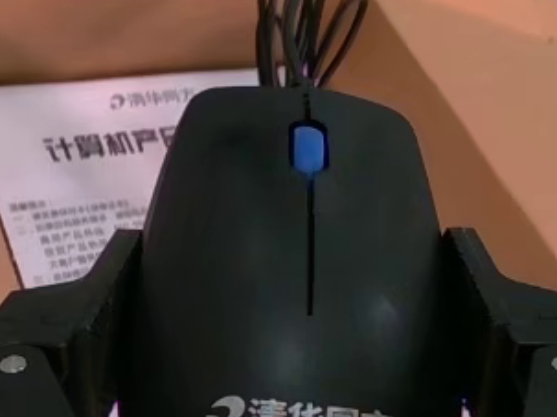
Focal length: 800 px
Of the point at (94, 214) and the point at (399, 326), the one with the larger depth is the point at (94, 214).
The range from the camera to the mouse near (296, 337) is 125 mm.
From the point at (22, 63) to the mouse near (296, 337) it is 200 mm.
Relative to the camera, the point at (284, 357) sits at a depth of 123 mm.
In terms of distance to the camera, between the point at (263, 239) and the point at (22, 63) the larger belongs to the point at (22, 63).
In this image, the depth of the point at (24, 133) is roughly 286 mm.
